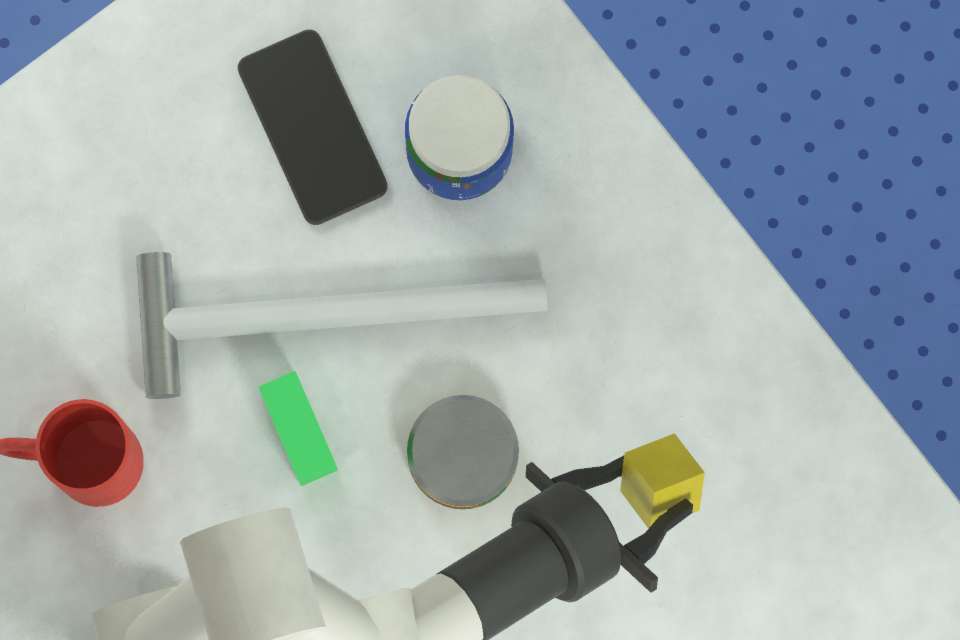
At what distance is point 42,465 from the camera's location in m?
2.464

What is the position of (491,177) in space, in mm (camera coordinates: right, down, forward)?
(9, -108, 2553)

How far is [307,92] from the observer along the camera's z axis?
2612 mm

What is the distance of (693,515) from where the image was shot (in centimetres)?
257.4

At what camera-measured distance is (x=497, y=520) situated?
8.440 ft

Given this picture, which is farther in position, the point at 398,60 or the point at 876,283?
the point at 876,283

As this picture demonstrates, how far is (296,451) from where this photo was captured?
253.2 centimetres

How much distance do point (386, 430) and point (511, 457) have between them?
4.12 inches

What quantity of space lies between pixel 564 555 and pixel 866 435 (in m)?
0.409

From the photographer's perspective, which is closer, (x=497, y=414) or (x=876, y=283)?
(x=497, y=414)

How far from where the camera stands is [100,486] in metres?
2.462

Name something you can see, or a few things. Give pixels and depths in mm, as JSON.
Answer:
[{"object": "hammer", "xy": [300, 314], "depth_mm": 2569}, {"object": "jar", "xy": [459, 137], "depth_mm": 2518}]

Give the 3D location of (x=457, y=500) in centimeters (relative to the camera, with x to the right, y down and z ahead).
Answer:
(-1.7, 13.7, 254.0)

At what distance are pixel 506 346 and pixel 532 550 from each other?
367 mm

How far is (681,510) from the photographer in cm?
231.1

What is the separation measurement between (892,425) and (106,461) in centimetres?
60.5

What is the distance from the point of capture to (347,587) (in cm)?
256.4
